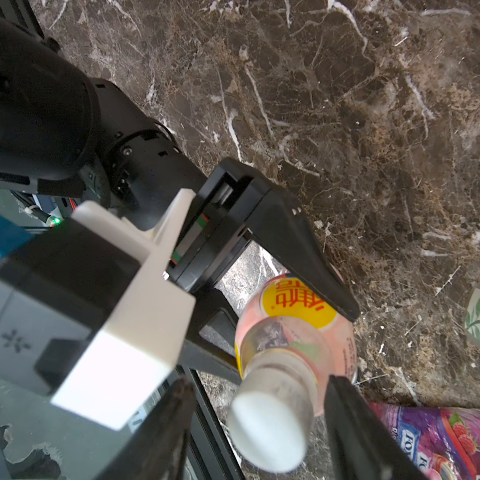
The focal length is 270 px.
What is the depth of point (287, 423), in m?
0.098
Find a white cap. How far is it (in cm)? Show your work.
Location: (271, 415)
Edge pixels: (232, 401), (312, 418)
Size in pixels = √((312 - 232)² + (418 - 401)²) = 82 px
Real size ≈ 3.1 cm
Distance from the camera = focal length × real size / size in pixels = 270 × 3.1 / 82 = 10.2 cm
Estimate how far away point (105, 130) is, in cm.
15.7
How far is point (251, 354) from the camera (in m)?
0.126
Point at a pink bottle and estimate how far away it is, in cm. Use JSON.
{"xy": [295, 341], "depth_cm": 12.3}
